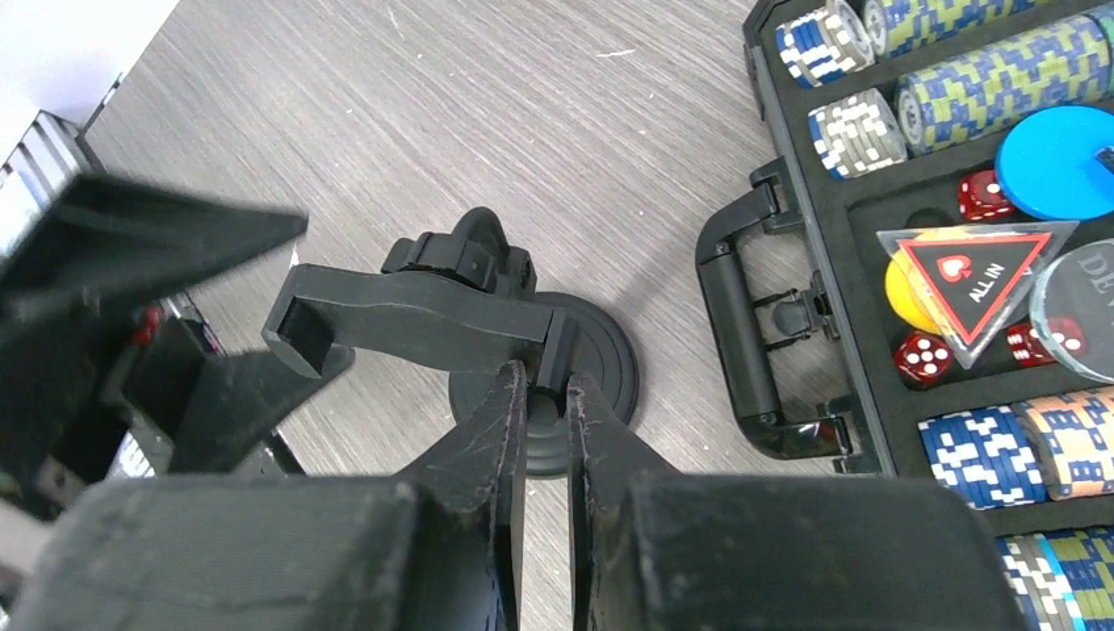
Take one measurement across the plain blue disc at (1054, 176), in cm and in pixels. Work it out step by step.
True span ≈ 4.9 cm
Edges: (1054, 108), (1054, 220)
Apparent span = 220 - 108 = 112 px
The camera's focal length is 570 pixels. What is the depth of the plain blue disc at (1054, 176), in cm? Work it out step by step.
Depth = focal length * true span / apparent span = 570 * 4.9 / 112 = 24.9 cm
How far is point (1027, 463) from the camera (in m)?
0.22
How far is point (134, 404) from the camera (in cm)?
24.6
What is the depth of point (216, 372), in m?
0.29
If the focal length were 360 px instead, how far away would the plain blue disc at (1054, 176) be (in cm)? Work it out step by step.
Depth = focal length * true span / apparent span = 360 * 4.9 / 112 = 15.8 cm
